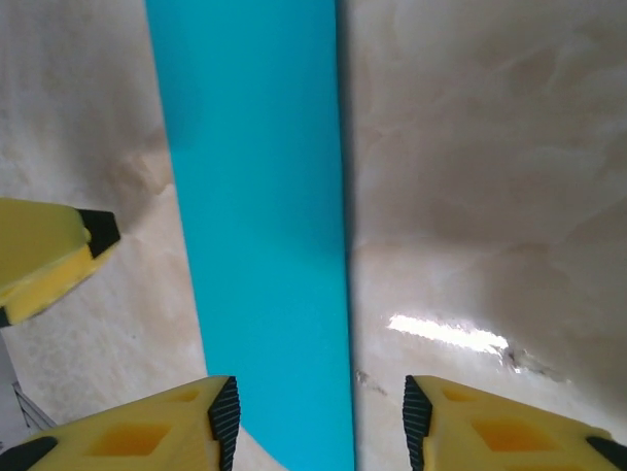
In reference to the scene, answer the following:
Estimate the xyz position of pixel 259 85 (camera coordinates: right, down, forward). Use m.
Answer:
(-0.017, -0.049, 0.132)

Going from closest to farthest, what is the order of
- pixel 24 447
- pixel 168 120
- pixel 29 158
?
pixel 24 447 → pixel 168 120 → pixel 29 158

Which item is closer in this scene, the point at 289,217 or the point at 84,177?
the point at 289,217

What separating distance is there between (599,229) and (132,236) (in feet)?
0.69

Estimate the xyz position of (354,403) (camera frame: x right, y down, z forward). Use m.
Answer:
(0.015, 0.060, 0.143)

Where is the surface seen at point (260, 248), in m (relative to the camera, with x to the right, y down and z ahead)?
(-0.020, 0.005, 0.153)

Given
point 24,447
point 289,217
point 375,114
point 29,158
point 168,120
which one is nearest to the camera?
point 24,447

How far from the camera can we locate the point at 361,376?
0.14 metres

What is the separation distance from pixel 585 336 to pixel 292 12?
113 mm

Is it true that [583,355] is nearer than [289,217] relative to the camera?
Yes

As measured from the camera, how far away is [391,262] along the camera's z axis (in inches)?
4.62

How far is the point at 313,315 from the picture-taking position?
0.14 m

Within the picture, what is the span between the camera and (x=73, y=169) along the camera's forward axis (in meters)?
0.25

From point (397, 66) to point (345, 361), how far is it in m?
0.09

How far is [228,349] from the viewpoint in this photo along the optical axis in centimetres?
18.8

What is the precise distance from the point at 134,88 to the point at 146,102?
1.0 centimetres

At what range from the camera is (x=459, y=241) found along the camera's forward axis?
10.2 cm

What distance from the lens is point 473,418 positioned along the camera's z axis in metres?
0.07

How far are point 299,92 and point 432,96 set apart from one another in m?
0.04

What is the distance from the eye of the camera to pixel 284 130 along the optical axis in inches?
5.12

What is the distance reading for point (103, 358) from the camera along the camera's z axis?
1.011 ft

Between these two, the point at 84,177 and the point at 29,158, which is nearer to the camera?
the point at 84,177

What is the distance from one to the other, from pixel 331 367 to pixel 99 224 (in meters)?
0.12
